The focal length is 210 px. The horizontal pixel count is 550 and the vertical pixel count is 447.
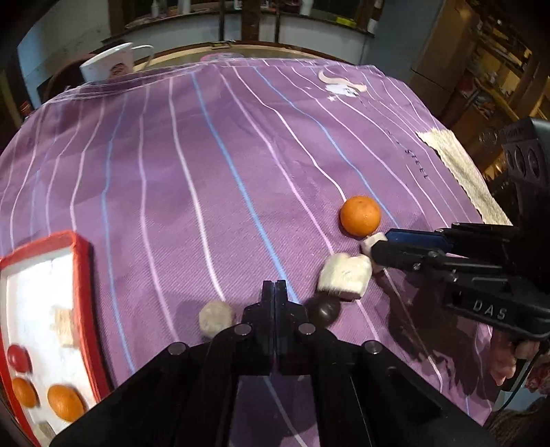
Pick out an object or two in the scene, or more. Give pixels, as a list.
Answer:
- red tray (83, 275)

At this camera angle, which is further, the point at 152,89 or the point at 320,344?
the point at 152,89

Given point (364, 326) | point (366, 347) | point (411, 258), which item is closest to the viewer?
point (366, 347)

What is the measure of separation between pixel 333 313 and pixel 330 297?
0.011 m

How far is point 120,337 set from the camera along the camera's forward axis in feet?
0.353

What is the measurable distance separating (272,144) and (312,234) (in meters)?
0.104

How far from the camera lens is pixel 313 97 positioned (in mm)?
279

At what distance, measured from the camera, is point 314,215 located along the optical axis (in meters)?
0.174

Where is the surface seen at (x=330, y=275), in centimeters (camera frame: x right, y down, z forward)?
(3.7, 2.8, 13.1)

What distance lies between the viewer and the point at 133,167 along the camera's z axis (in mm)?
175

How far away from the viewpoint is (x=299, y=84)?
0.990 feet

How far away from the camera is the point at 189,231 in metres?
0.152

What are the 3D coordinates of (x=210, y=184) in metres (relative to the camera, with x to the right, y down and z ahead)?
(-0.055, -0.040, 0.173)

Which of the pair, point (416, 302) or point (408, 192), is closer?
point (416, 302)

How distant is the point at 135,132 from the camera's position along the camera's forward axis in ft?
0.658

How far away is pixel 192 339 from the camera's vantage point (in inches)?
4.70

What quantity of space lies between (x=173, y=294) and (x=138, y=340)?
0.045m

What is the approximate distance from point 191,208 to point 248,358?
0.417 feet
